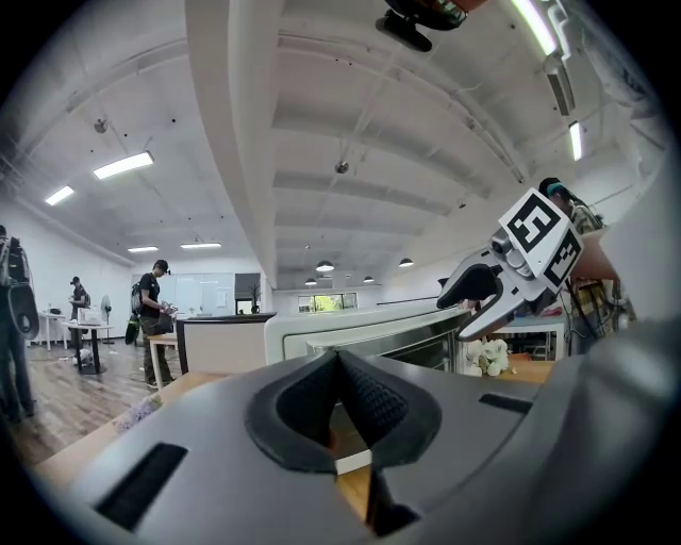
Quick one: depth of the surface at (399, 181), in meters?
I'd say 3.424 meters.
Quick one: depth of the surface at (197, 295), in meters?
I'd say 3.974 meters.
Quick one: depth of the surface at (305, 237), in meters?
I'd say 5.362 meters.
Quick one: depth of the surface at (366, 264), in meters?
I'd say 6.984 meters.
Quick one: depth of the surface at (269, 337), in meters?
I'd say 0.163 meters.
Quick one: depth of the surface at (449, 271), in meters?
I'd say 5.076 meters.
